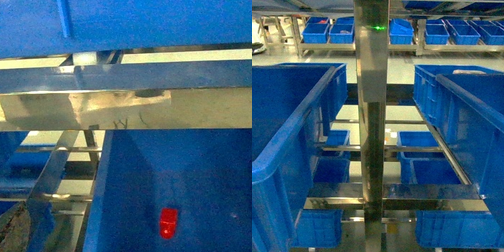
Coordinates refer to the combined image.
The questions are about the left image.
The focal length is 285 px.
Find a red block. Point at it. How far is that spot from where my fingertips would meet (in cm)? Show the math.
Where the fingertips would meet: at (146, 213), depth ~ 10.1 cm
Red block: at (167, 221), depth ~ 56.3 cm
Forward = object depth - fingertip depth = 56.3 - 10.1 = 46.2 cm
Right of the fingertips ~ 8.4 cm
Down from the fingertips ~ 12.1 cm
Straight-line distance = sqrt(forward**2 + right**2 + down**2) = sqrt(46.2**2 + 8.4**2 + 12.1**2) = 48.5 cm
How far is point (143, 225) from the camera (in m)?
0.604
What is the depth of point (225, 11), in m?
0.207
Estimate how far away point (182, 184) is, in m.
0.690
